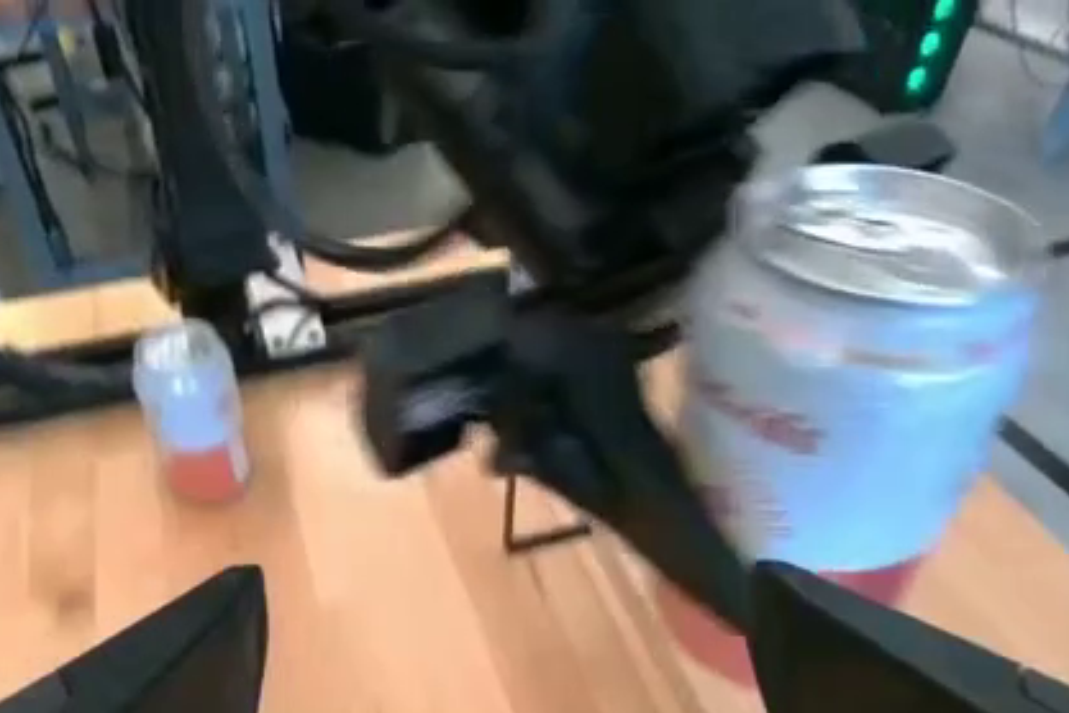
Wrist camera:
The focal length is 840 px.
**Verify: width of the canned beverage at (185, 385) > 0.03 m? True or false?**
True

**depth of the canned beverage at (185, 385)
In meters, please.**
Around 0.534 m

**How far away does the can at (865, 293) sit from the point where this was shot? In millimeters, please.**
Around 155 mm

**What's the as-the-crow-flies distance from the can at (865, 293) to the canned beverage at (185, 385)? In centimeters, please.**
Around 44.7 cm

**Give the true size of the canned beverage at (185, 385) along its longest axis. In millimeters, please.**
Around 129 mm

